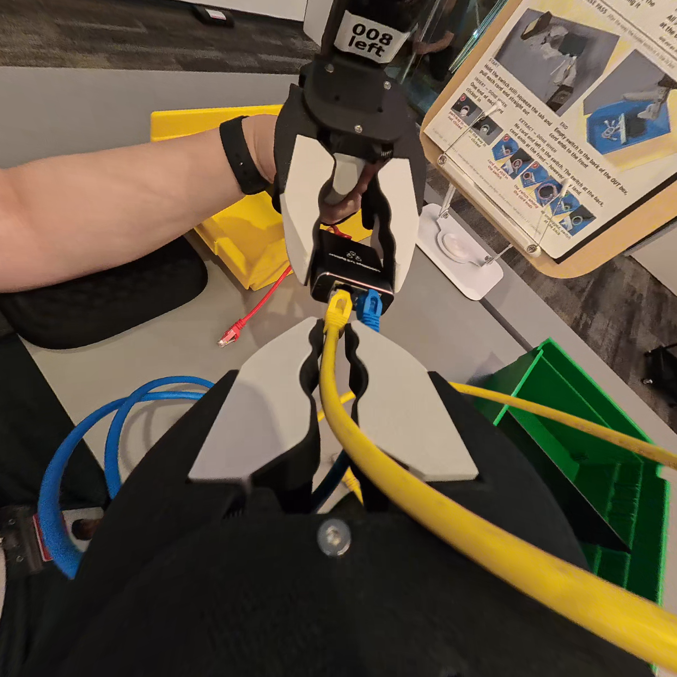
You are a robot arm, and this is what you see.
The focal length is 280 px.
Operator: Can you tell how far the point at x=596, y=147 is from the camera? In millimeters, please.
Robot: 361
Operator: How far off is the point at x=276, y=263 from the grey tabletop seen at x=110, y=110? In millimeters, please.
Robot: 385
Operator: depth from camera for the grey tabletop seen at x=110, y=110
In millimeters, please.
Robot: 433
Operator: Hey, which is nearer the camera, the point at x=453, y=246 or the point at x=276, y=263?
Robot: point at x=276, y=263
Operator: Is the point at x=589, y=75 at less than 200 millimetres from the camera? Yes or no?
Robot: No.
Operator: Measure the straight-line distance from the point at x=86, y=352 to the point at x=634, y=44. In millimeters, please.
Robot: 683
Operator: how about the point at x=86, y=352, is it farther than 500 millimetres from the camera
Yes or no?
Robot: No.
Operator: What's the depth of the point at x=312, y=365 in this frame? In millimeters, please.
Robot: 101
